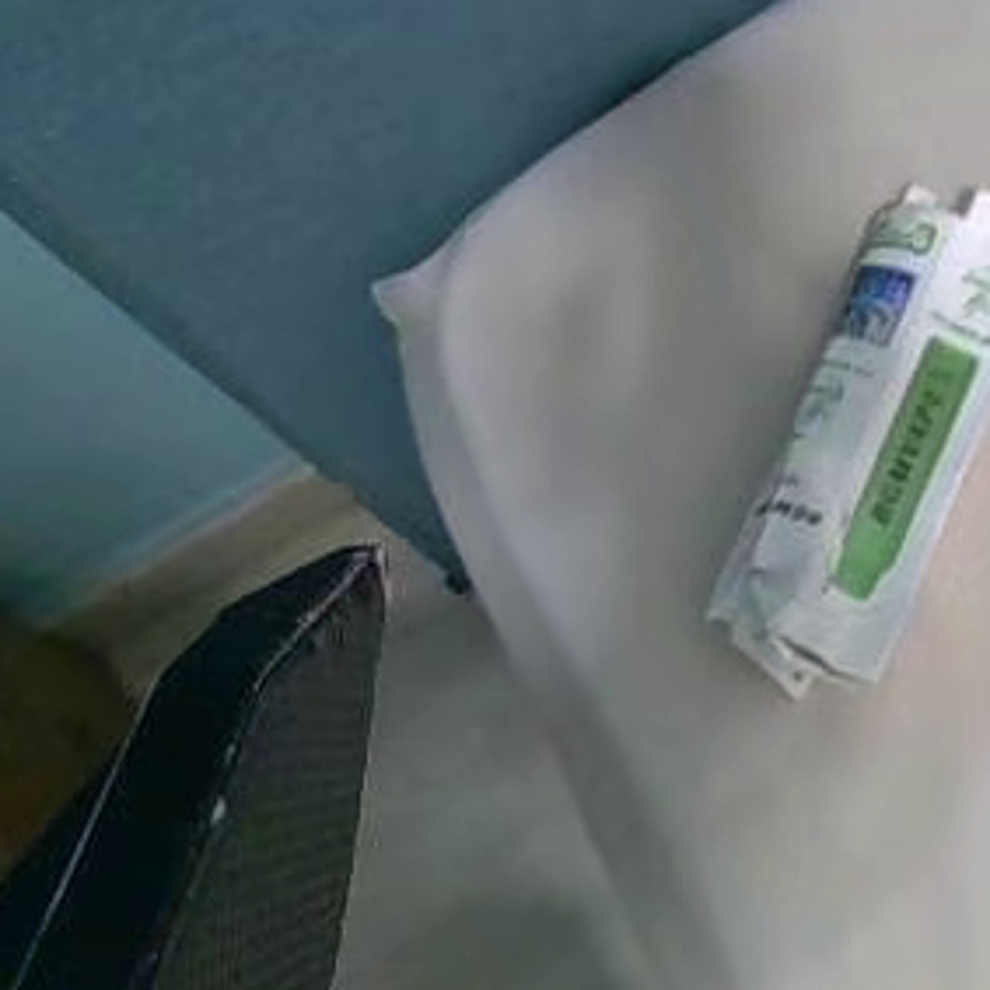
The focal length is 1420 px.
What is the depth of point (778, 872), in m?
0.324
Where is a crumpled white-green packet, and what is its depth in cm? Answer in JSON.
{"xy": [879, 435], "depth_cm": 35.1}
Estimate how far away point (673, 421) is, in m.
0.378
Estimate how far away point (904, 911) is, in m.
0.313
